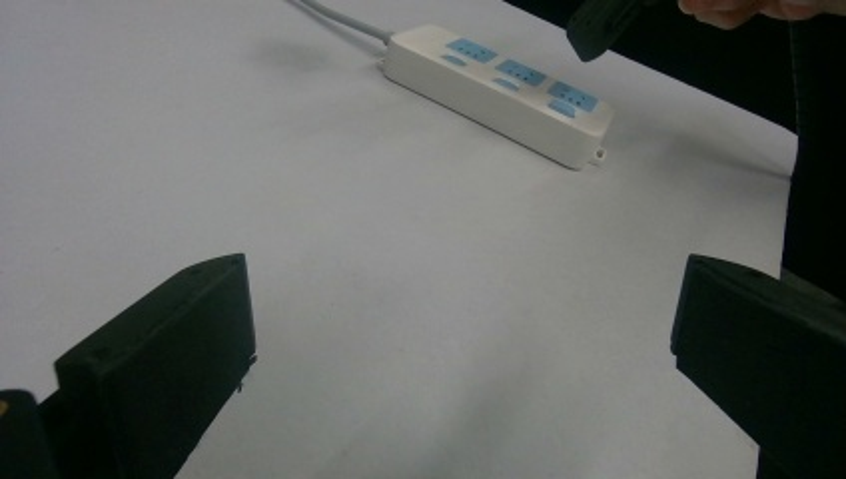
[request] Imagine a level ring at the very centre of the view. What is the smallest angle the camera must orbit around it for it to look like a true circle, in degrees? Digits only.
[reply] 47
